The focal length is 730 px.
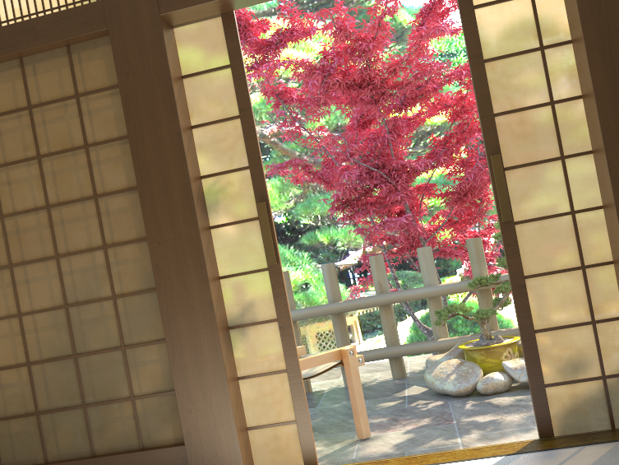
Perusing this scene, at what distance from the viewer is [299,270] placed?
954 centimetres

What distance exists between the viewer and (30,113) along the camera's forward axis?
357cm

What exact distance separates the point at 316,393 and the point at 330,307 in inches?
28.3

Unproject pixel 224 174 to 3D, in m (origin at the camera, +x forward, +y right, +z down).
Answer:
(3.55, -0.41, -0.28)

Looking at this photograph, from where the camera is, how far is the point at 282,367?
350 centimetres

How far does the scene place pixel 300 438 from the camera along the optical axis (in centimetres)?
347

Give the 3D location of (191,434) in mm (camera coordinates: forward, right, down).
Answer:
(3349, -553, 945)

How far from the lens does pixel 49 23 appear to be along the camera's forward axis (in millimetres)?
3470

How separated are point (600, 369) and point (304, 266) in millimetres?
6383

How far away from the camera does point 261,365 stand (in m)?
3.52

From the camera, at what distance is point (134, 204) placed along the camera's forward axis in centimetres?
350

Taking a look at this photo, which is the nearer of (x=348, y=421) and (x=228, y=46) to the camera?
(x=228, y=46)

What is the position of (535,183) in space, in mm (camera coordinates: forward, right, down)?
(3362, 1020, -221)

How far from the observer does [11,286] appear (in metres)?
3.58

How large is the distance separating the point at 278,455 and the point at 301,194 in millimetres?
6290

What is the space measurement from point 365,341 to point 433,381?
448 centimetres

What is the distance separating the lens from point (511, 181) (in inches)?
133

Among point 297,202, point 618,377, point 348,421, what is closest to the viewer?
point 618,377

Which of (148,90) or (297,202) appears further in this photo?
(297,202)

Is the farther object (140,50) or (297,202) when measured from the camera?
(297,202)

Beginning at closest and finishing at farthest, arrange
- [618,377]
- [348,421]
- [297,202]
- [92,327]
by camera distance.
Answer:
1. [618,377]
2. [92,327]
3. [348,421]
4. [297,202]

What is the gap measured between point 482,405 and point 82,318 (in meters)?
2.51

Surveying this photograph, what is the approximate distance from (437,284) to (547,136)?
2760mm
